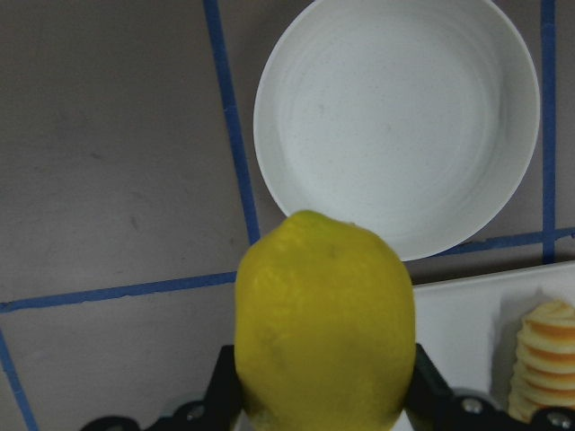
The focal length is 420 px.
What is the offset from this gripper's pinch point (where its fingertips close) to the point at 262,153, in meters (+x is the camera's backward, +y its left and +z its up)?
(-0.136, 0.031, 0.102)

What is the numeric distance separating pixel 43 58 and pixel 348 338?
305 millimetres

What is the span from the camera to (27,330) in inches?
14.26

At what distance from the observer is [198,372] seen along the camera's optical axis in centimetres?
37.5

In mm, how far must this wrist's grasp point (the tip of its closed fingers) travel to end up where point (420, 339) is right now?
233

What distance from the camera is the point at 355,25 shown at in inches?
11.42

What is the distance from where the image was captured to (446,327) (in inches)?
14.19

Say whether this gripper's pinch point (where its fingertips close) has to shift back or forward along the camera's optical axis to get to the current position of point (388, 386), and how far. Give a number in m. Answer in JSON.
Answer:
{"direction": "back", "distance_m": 0.037}

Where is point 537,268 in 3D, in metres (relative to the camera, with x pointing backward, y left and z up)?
(-0.343, -0.204, -0.044)

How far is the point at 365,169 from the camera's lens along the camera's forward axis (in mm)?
320

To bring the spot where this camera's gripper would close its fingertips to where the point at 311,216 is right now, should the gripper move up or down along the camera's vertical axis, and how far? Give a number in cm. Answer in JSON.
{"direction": "up", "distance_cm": 5.7}

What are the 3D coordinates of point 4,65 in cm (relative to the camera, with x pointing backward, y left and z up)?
(-30.1, 20.7, 10.9)

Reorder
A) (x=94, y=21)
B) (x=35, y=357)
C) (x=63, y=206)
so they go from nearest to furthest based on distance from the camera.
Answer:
1. (x=94, y=21)
2. (x=63, y=206)
3. (x=35, y=357)

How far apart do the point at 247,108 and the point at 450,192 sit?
0.554 ft

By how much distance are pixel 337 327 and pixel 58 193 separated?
0.292 metres

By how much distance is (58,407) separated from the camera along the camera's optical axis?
0.385 meters

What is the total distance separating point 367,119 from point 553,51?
0.465 feet

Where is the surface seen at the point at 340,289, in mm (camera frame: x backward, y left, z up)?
(-118, -15, -21)

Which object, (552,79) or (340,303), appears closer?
(340,303)

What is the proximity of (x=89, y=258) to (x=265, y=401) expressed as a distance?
272 millimetres

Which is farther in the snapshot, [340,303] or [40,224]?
[40,224]

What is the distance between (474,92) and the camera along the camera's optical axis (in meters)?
0.304

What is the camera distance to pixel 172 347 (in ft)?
1.206

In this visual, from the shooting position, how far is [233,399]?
0.127m

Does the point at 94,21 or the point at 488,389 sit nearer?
the point at 94,21

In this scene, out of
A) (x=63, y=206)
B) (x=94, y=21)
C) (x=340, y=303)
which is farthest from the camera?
(x=63, y=206)

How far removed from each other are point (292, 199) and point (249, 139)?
57mm
